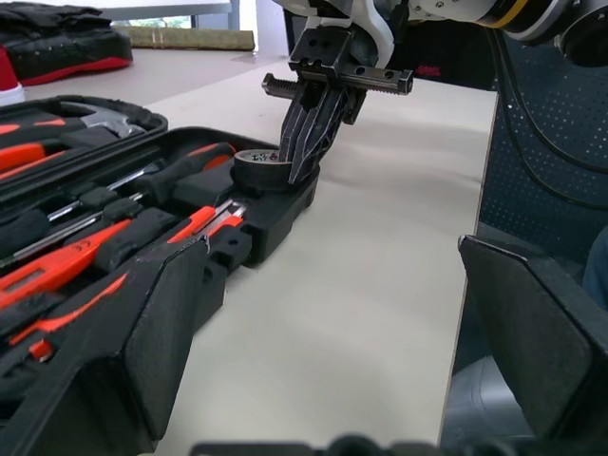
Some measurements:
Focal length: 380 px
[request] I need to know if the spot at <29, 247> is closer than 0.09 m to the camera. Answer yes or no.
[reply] No.
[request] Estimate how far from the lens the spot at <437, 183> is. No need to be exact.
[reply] ~0.33 m.
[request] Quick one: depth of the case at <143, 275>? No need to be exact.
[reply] ~0.07 m.
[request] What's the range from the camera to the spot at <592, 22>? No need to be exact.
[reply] ~0.27 m.
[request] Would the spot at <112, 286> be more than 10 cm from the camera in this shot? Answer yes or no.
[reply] Yes.
